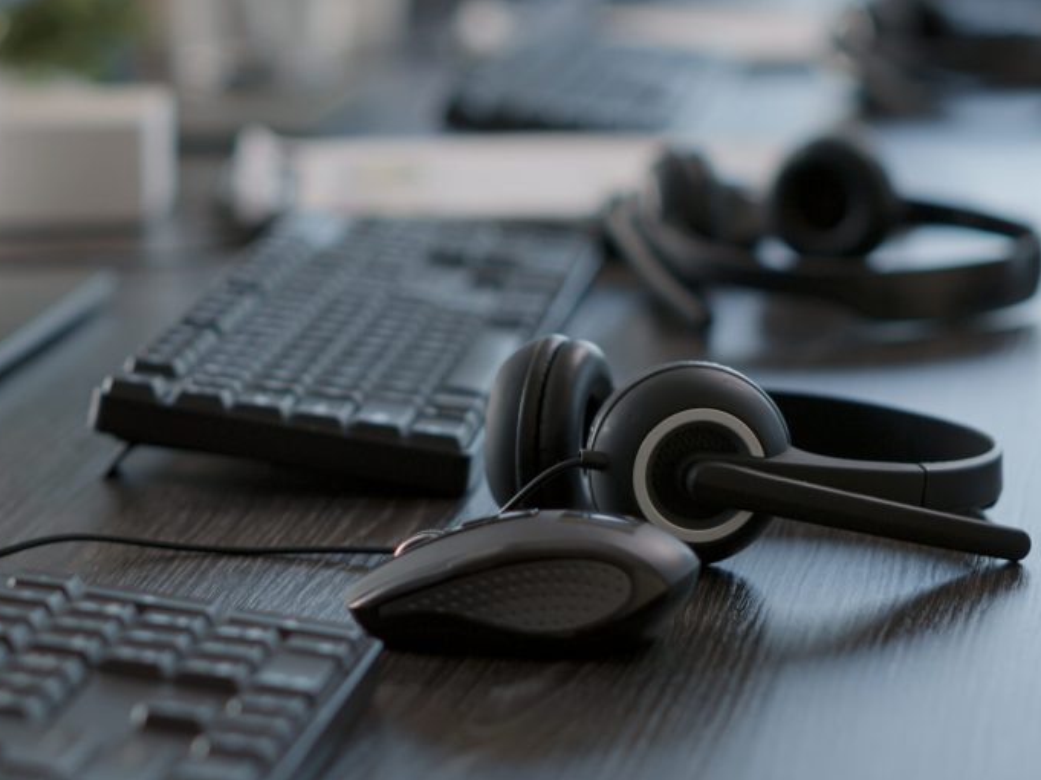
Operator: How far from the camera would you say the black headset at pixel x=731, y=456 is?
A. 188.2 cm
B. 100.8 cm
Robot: B.
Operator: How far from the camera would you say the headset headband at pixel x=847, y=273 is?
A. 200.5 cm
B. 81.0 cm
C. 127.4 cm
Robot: C.
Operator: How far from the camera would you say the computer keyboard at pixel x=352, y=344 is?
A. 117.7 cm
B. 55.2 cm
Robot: A.
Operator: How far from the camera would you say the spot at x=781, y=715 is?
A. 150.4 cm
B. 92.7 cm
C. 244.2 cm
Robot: B.
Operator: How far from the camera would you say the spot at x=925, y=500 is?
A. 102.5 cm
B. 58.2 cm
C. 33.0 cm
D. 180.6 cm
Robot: A.
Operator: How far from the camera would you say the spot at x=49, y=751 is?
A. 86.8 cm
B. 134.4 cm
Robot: A.
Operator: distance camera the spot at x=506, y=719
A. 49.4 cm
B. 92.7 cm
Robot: B.
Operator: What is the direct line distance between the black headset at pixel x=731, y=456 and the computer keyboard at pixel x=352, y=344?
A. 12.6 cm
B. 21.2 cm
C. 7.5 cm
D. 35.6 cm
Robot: B.
